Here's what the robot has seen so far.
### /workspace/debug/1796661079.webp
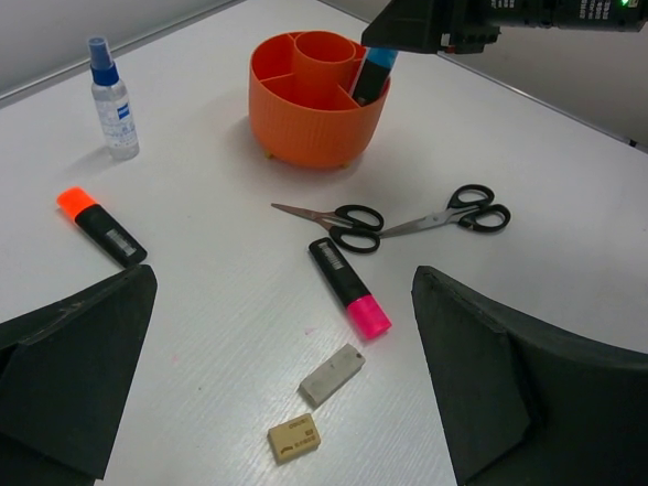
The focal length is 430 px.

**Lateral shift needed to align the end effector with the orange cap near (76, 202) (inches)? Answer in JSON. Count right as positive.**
{"right_in": -7.9}

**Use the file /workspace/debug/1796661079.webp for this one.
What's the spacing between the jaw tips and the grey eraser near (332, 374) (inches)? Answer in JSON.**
{"result_in": 8.3}

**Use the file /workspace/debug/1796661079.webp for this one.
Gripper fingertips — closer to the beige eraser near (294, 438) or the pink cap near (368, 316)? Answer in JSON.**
{"result": "beige eraser"}

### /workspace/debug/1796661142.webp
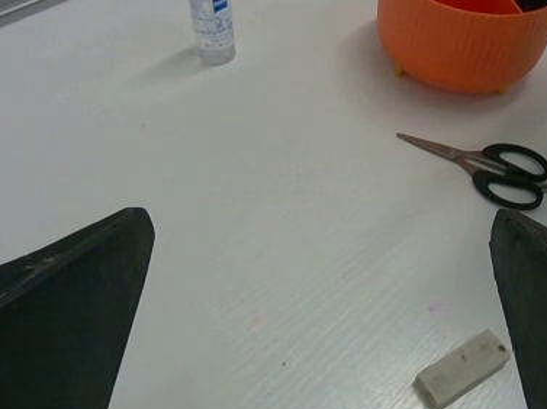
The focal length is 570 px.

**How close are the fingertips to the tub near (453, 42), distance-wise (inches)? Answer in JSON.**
{"result_in": 11.6}

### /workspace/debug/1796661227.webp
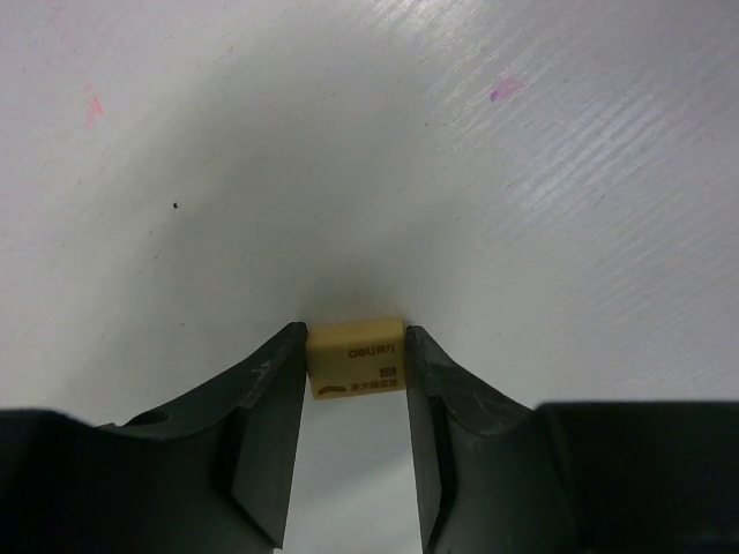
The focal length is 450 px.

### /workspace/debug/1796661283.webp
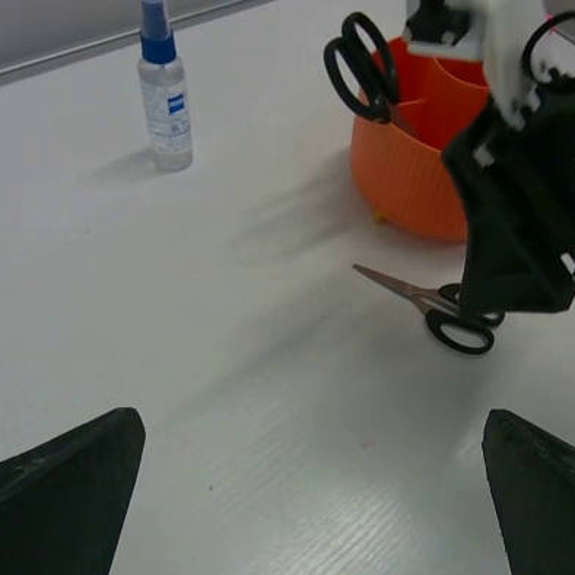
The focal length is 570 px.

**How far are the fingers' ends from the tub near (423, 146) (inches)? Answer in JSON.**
{"result_in": 10.9}

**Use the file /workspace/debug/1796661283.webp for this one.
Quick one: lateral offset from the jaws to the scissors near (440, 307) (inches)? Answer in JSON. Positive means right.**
{"right_in": 3.3}

